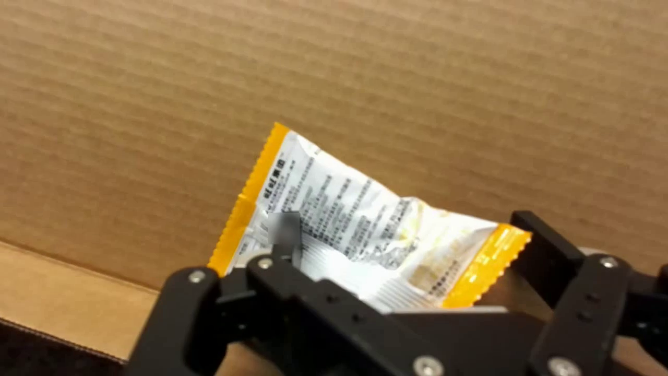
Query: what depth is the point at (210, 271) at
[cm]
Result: 11 centimeters.
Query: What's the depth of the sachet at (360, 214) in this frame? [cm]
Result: 15 centimeters.
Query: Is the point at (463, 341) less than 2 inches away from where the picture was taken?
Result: No.
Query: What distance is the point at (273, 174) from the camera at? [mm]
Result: 152 millimeters.
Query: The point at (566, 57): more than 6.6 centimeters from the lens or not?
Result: Yes.
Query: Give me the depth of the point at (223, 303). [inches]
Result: 4 inches.
